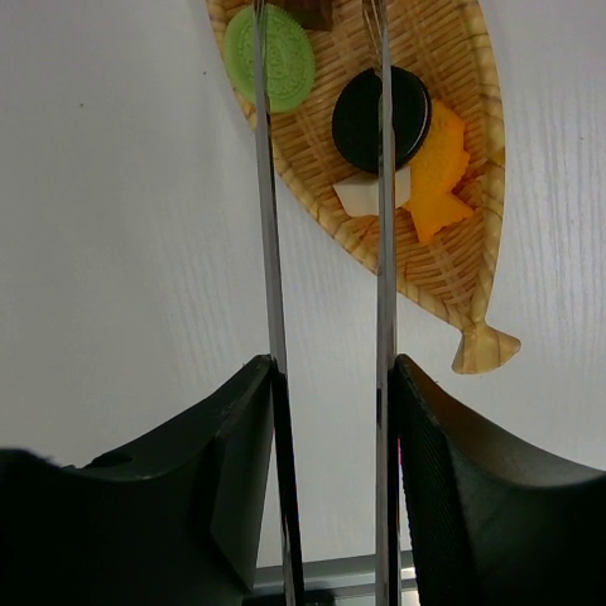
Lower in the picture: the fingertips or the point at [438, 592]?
the point at [438, 592]
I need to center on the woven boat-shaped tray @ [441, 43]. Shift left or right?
right
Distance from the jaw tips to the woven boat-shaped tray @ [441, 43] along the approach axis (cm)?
14.4
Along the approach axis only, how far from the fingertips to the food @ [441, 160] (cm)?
11.1
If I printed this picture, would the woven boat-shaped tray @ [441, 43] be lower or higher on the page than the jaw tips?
higher
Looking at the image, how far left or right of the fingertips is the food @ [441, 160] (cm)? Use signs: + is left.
-4.9
